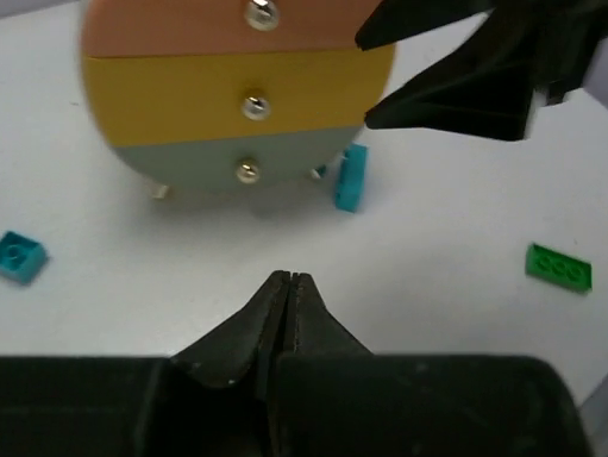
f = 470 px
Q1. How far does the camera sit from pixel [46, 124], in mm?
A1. 479

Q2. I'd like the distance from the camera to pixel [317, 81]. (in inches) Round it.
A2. 13

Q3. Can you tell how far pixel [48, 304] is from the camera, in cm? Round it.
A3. 38

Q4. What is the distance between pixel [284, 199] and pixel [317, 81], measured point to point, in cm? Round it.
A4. 15

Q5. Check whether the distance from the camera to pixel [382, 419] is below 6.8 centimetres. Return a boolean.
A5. true

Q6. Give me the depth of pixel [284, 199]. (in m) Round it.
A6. 0.47

